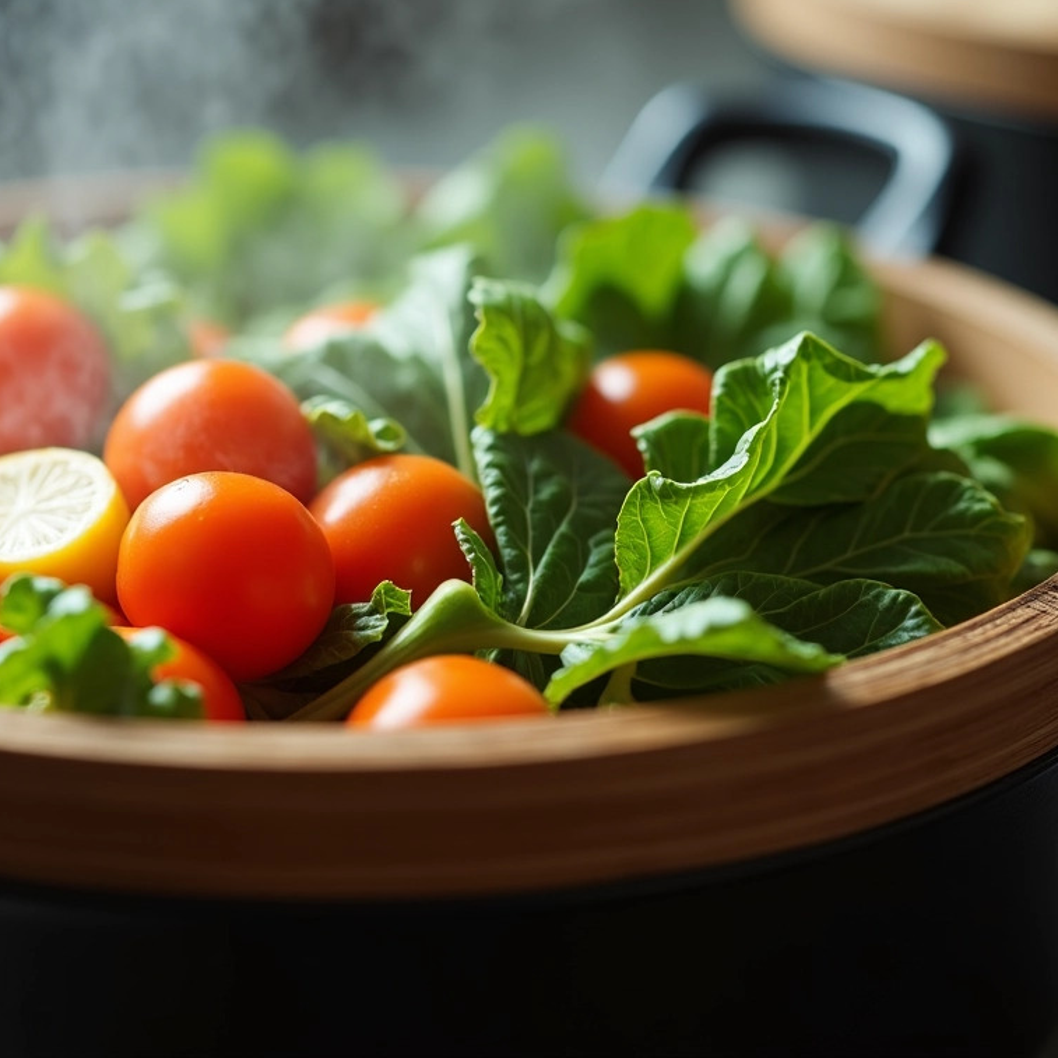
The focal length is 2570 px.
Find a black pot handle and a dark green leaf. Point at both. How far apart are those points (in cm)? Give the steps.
Black pot handle: pixel (801, 115), depth ≈ 70.3 cm
Dark green leaf: pixel (885, 544), depth ≈ 50.4 cm
Offset in the image plane ≈ 11.4 cm
Depth offset = 70.3 - 50.4 = 19.9 cm
Distance = √(offset in the image plane² + depth offset²) = √(11.4² + 19.9²) = 22.9 cm
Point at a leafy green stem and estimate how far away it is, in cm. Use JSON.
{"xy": [433, 636], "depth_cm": 46.9}
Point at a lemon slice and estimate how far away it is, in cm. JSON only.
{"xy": [35, 522], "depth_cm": 51.0}
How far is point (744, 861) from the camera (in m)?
0.431
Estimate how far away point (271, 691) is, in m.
0.490
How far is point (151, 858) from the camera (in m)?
0.416
